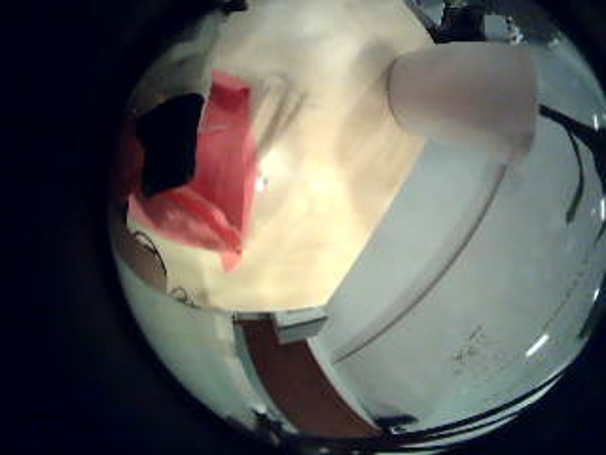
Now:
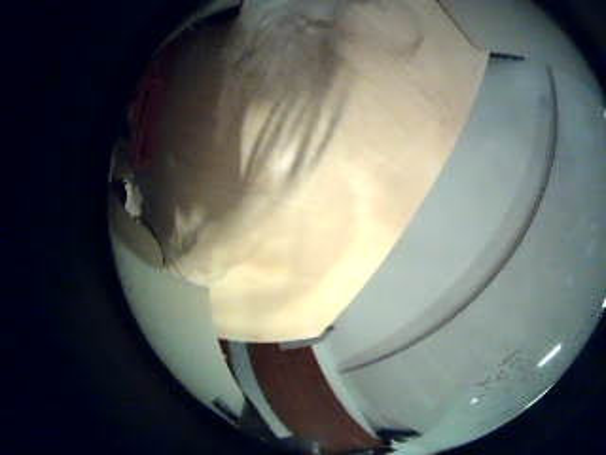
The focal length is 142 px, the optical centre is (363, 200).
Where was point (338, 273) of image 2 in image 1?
[345, 249]
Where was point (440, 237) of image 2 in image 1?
[409, 237]
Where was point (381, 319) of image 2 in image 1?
[368, 305]
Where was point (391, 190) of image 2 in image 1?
[368, 213]
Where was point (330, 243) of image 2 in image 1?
[345, 234]
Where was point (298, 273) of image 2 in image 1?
[331, 247]
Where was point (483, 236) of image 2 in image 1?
[441, 235]
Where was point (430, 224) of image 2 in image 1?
[402, 227]
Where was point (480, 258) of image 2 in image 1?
[439, 252]
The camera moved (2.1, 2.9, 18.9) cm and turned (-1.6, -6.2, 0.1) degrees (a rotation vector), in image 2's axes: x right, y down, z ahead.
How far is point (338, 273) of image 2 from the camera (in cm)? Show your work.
Same point in image 1: (345, 249)
Lens distortion: too large to triangulate
Depth by eye ≈ 13.7 cm
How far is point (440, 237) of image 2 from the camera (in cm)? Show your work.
Same point in image 1: (409, 237)
Lens distortion: too large to triangulate
Depth by eye ≈ 50.7 cm
